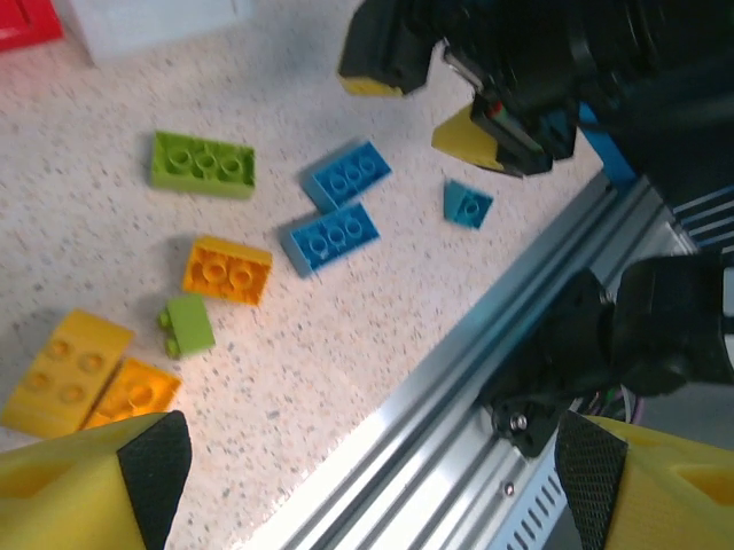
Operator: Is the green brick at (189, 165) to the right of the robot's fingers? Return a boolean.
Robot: False
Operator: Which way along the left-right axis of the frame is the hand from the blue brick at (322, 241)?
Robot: right
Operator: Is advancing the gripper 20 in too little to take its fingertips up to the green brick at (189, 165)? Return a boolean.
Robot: False
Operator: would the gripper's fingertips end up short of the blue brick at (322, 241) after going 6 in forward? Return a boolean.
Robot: True
